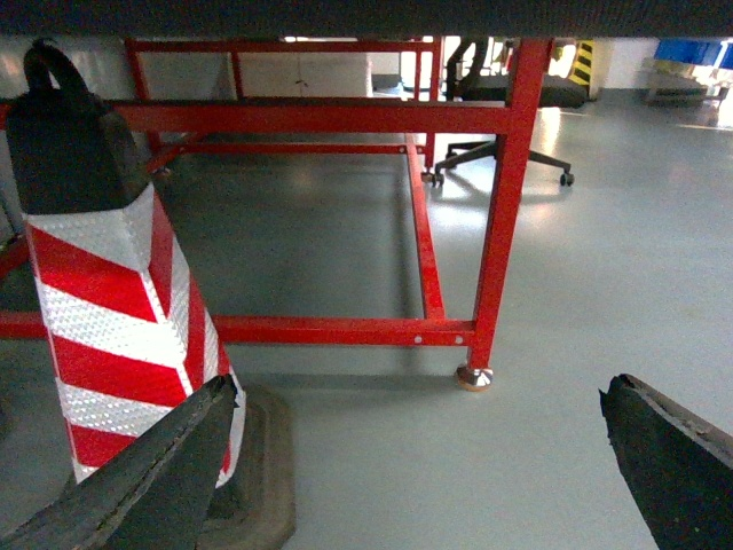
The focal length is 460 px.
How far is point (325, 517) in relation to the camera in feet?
2.337

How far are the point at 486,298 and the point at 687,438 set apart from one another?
782 millimetres

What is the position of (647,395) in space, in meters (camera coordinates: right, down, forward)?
(0.054, 0.022, 0.090)

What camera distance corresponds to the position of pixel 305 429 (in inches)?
33.90

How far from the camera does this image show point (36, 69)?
17.74 inches

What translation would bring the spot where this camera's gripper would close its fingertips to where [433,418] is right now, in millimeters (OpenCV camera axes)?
(104, 238, 787)

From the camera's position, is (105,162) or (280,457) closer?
(105,162)

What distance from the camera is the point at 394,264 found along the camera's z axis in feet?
4.606

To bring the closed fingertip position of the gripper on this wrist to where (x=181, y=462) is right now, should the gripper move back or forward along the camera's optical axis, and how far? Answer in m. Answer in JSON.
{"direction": "back", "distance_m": 0.025}

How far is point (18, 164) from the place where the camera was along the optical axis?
445 mm

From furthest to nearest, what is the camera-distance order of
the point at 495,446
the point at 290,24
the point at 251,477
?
the point at 495,446, the point at 251,477, the point at 290,24

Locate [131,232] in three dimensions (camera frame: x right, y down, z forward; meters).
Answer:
(-0.260, -0.056, 0.487)

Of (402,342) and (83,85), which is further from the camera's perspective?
(402,342)

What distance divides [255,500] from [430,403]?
0.376 meters

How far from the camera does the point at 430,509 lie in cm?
73.1

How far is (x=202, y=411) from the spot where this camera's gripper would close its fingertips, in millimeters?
44

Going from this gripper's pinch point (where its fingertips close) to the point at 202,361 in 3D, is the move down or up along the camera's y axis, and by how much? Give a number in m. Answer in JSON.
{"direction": "down", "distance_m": 0.082}

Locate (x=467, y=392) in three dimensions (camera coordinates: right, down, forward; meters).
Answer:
(0.192, 0.223, 0.947)

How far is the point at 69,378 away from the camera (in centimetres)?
53.7

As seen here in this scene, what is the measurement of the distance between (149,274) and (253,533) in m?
0.412

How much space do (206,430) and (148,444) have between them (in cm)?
1.1

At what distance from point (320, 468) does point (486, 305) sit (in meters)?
0.415

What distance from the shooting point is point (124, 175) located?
48.2cm

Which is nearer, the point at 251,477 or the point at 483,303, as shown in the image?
the point at 251,477

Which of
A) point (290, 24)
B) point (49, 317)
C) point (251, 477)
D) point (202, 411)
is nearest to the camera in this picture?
point (202, 411)

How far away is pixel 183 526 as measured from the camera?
0.079 metres

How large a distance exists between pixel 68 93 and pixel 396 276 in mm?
979
